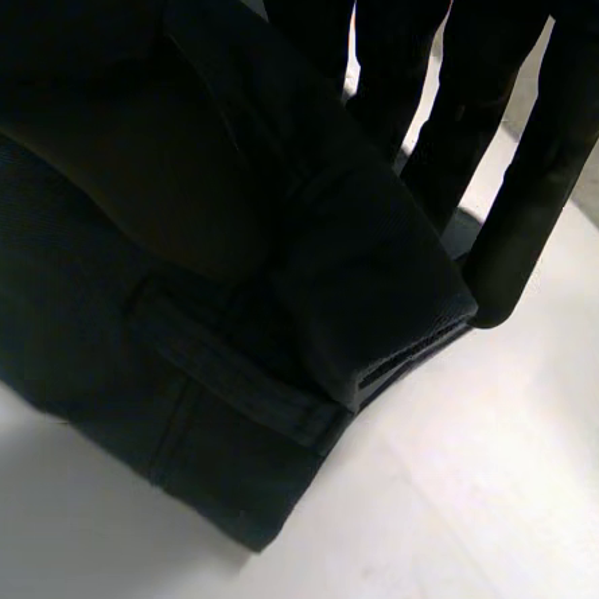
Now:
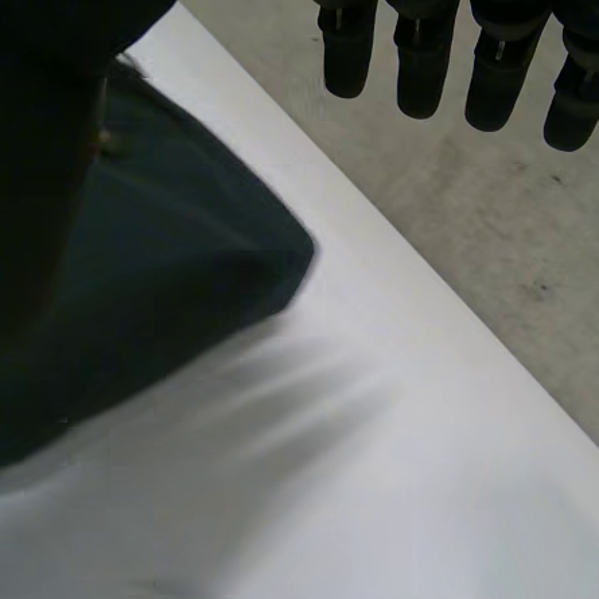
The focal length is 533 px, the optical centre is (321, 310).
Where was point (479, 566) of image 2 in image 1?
[546, 347]
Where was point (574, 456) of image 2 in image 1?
out of view
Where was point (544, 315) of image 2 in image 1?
out of view
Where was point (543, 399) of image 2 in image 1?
out of view
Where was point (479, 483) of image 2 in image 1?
[547, 297]
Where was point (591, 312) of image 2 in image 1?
out of view
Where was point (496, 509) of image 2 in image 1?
[560, 315]
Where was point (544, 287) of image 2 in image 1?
out of view
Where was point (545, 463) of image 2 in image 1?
out of view
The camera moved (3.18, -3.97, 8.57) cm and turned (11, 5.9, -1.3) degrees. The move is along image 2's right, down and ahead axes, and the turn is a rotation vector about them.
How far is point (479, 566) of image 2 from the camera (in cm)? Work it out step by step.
Same point in image 1: (546, 347)
Lens distortion: small
Without the rotation = (546, 347) rotated by (-11, -5.9, 1.3) degrees = (488, 454)
Shift in y = 454 - 566 = -112 px
Pixels from centre = 454 - 310 = 144 px
Depth = (focal length × move down - pixels from centre × move ahead) / shift = (533 × (-3.97) - 144 × 8.57) / (-112) = (-2116.01 - 1234.08) / (-112) = -3350.09 / (-112) = 29.9 cm
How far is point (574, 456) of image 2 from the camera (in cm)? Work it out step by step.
Same point in image 1: out of view, so can't triangulate
Depth ≈ 50.8 cm
